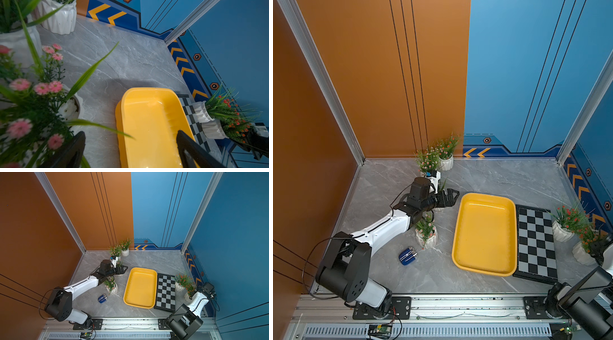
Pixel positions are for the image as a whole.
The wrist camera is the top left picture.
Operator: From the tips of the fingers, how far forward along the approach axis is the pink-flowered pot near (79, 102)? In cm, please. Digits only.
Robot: 6.5
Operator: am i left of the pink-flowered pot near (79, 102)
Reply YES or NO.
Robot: NO
